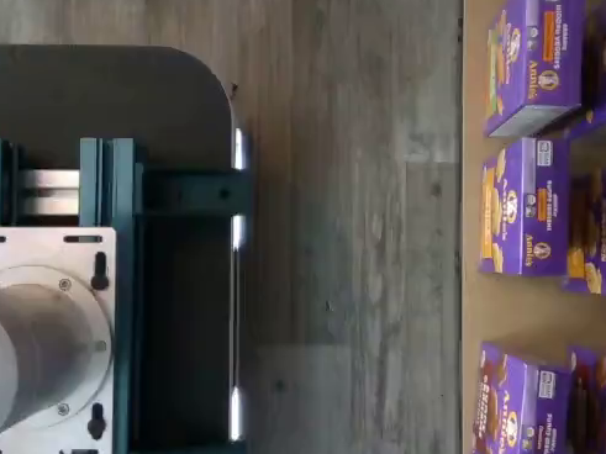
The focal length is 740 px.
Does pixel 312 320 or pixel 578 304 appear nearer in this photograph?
pixel 578 304

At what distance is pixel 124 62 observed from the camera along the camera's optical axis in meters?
0.672

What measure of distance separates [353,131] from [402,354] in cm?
30.5

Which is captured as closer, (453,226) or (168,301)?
(168,301)

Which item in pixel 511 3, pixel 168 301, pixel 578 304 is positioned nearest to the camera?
pixel 168 301

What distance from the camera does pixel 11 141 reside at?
67.1 cm

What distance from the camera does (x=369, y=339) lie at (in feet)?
3.228

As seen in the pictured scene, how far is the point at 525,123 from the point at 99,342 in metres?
0.509

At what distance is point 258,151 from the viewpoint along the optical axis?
39.37 inches

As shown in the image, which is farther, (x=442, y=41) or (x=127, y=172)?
(x=442, y=41)

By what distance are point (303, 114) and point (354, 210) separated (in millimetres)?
148

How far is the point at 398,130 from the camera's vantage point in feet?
3.269

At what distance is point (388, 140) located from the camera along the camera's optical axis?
3.268 ft

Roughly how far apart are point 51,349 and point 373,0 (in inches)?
26.46

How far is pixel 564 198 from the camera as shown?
2.362 ft

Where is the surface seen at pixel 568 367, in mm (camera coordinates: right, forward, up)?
(319, 887, -168)

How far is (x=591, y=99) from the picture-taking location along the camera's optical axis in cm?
79.7

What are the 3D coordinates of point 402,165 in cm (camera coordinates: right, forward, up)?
(13.5, 99.4, 8.2)

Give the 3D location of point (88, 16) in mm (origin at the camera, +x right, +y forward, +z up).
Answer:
(-288, 1015, 283)

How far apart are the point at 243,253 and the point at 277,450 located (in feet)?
0.855

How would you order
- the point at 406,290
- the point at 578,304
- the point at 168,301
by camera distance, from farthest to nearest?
the point at 406,290 > the point at 578,304 > the point at 168,301

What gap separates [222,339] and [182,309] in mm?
45

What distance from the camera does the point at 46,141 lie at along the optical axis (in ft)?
2.199
